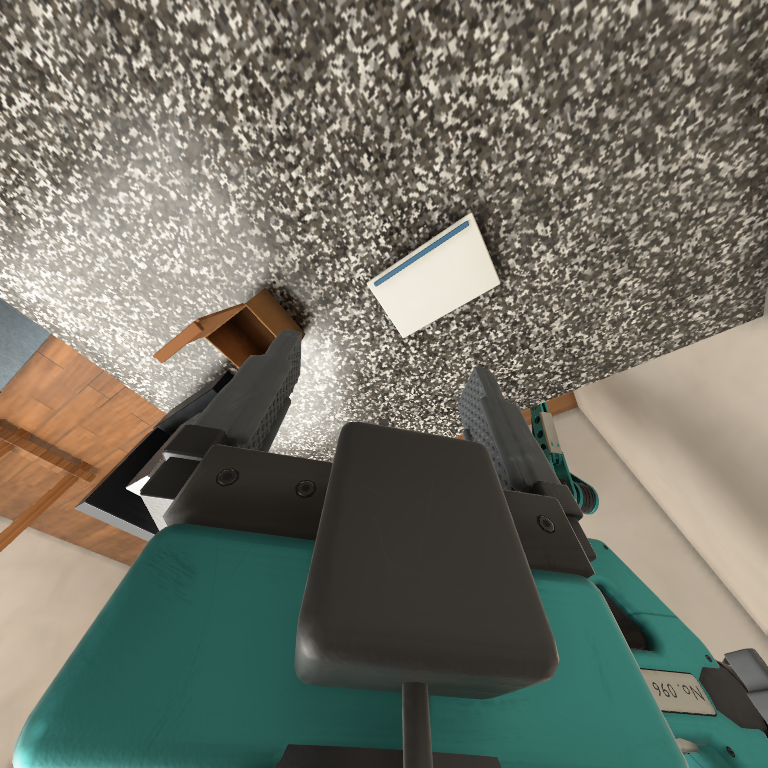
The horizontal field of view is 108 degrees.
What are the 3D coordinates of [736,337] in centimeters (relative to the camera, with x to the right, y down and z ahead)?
(53.9, -7.1, 42.7)

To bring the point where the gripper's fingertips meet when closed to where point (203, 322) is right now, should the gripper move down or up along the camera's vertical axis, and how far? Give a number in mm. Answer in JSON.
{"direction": "up", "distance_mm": 52}

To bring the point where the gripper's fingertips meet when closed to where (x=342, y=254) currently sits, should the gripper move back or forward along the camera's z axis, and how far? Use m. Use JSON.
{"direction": "forward", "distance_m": 0.186}

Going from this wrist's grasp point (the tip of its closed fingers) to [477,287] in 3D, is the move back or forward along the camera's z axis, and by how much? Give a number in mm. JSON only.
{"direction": "forward", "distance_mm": 187}

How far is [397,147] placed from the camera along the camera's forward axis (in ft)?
0.93

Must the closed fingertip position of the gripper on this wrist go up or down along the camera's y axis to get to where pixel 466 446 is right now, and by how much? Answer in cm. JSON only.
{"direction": "down", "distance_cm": 2.0}

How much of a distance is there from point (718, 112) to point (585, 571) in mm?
446

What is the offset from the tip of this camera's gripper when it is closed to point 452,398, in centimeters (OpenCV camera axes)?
(11.4, 3.2, 31.1)

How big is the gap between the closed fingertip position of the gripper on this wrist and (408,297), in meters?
0.22

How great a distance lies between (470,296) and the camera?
1.155 feet

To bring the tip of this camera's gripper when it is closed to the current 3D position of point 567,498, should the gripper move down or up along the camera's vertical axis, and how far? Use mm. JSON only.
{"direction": "down", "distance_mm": 45}

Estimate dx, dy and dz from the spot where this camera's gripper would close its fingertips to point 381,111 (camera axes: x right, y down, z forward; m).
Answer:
(-0.003, -0.255, 0.110)

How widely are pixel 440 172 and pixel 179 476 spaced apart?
35.1 cm

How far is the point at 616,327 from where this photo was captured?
0.39m

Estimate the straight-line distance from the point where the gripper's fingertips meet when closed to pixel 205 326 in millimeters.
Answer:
241

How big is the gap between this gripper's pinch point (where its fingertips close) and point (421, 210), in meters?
0.25

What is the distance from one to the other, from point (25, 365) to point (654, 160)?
263.0 cm

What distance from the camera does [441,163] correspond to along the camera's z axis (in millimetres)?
290

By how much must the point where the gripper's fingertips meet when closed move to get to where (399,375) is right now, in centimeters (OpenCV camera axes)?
(2.4, -0.6, 28.8)

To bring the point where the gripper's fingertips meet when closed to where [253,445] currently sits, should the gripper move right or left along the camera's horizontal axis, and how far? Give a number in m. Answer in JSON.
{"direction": "left", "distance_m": 0.048}
